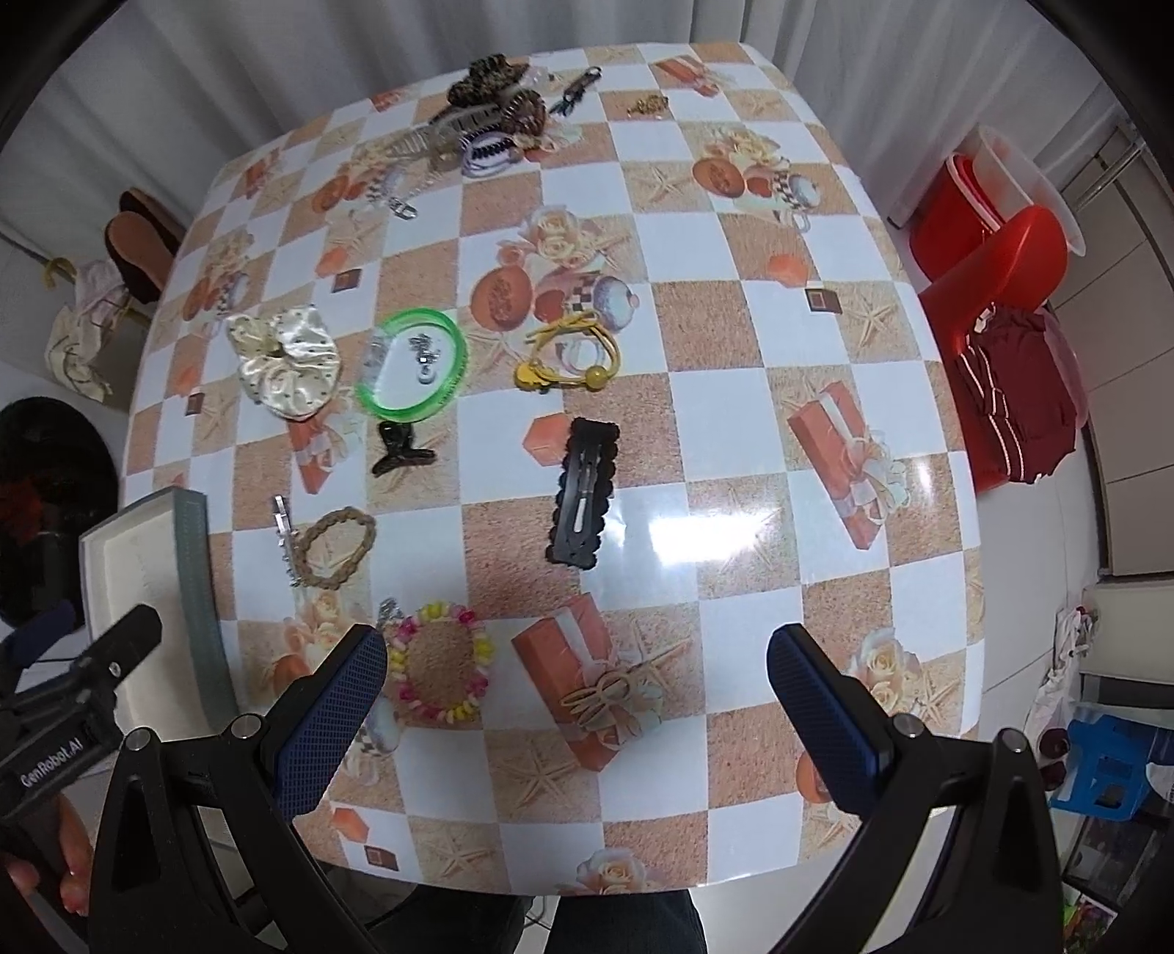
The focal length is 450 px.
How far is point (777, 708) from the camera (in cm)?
22.4
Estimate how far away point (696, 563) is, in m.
0.241
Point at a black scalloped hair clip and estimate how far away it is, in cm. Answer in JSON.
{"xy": [588, 465], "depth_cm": 24.5}
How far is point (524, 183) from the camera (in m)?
0.291
